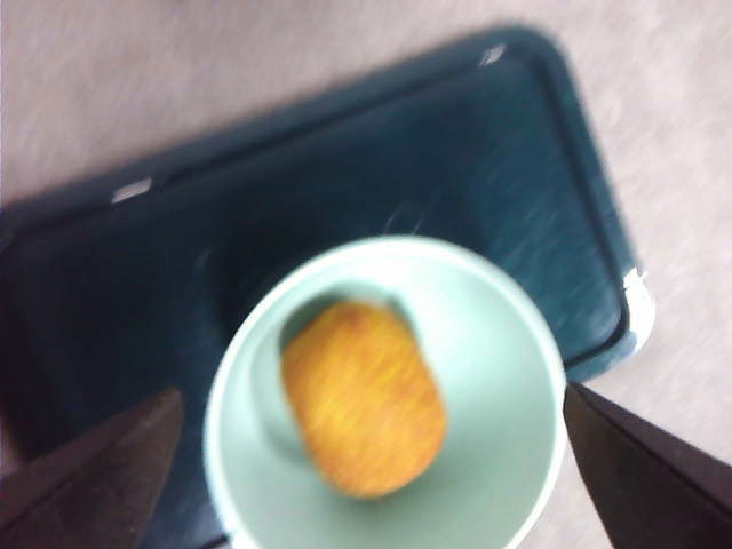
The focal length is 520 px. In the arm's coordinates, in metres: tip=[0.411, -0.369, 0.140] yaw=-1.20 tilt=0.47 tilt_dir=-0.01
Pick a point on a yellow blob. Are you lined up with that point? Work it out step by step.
Yellow blob: at (359, 386)
Where the gripper would land: (346, 371)
Offset right in the picture: about 0.005 m
Offset up in the picture: about -0.005 m
Picture right, in the arm's axes = (cos(yaw), sin(yaw)) = (cos(-1.20), sin(-1.20)) = (0.362, -0.932)
Picture up, in the arm's axes = (-sin(yaw), cos(yaw)) = (0.932, 0.362)
Move = offset right * picture right + offset up * picture up = 0.005 * (0.362, -0.932) + (-0.005) * (0.932, 0.362) = (-0.003, -0.006) m
Goal = tip + move = (0.411, -0.369) + (-0.003, -0.006) = (0.408, -0.375) m
Length of the move = sqrt((-0.003)^2 + (-0.006)^2) = 0.007 m
Lined up (within 0.02 m)? 0.007 < 0.02, so yes
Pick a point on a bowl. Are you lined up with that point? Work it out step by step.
Bowl: at (484, 336)
Where the gripper would land: (346, 371)
Offset right in the picture: about 0.054 m
Offset up in the picture: about 0.011 m
Picture right, in the arm's axes = (cos(yaw), sin(yaw)) = (cos(-1.20), sin(-1.20)) = (0.362, -0.932)
Picture up, in the arm's axes = (-sin(yaw), cos(yaw)) = (0.932, 0.362)
Move = offset right * picture right + offset up * picture up = 0.054 * (0.362, -0.932) + 0.011 * (0.932, 0.362) = (0.030, -0.046) m
Goal = tip + move = (0.411, -0.369) + (0.030, -0.046) = (0.441, -0.415) m
Length of the move = sqrt(0.030^2 + (-0.046)^2) = 0.055 m
Lined up (within 0.02 m)? 0.055 >= 0.02, so no
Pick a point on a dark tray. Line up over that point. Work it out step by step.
Dark tray: at (133, 271)
Where the gripper would land: (346, 371)
Offset right in the picture: about -0.081 m
Offset up in the picture: about 0.038 m
Picture right, in the arm's axes = (cos(yaw), sin(yaw)) = (cos(-1.20), sin(-1.20)) = (0.362, -0.932)
Picture up, in the arm's axes = (-sin(yaw), cos(yaw)) = (0.932, 0.362)
Move = offset right * picture right + offset up * picture up = -0.081 * (0.362, -0.932) + 0.038 * (0.932, 0.362) = (0.006, 0.089) m
Goal = tip + move = (0.411, -0.369) + (0.006, 0.089) = (0.417, -0.280) m
Length of the move = sqrt(0.006^2 + 0.089^2) = 0.089 m
Lined up before moving (within 0.02 m)? 0.089 >= 0.02, so no
